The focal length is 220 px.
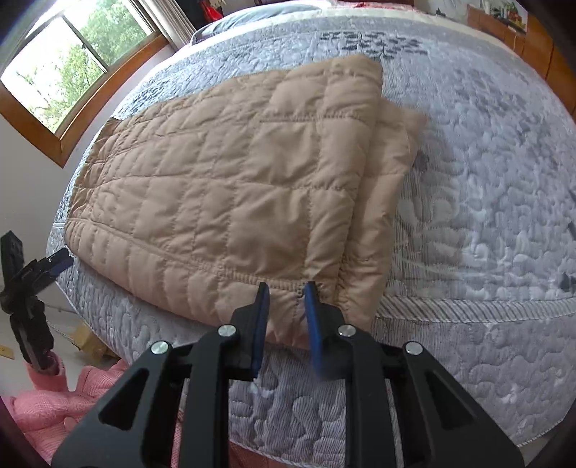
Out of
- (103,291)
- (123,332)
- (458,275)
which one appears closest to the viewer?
(458,275)

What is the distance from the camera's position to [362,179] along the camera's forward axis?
0.131 meters

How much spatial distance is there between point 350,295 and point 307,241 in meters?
0.039

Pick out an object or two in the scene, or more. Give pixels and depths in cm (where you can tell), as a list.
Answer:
- jacket (234, 187): 15.3 cm
- bed (486, 180)
- window (61, 68)
- pink sleeve (47, 400)

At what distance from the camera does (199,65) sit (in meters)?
0.395

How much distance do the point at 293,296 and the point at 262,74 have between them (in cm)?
24.0

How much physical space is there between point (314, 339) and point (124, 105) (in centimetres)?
88.4

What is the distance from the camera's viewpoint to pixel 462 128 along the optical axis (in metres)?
0.153

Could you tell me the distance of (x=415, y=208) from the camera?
14.8 centimetres

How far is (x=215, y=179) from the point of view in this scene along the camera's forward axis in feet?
0.530

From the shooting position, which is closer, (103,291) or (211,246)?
(211,246)

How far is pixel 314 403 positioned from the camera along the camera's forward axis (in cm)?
12.2

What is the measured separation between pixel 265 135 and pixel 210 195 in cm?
6.3

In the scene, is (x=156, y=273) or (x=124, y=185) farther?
(x=124, y=185)

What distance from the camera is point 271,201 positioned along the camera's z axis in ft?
0.455

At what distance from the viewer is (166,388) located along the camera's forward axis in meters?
0.051

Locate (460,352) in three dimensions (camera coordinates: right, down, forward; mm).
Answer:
(122, 82, 103)

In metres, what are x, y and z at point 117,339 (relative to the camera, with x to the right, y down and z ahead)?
(-0.204, 0.123, 0.184)
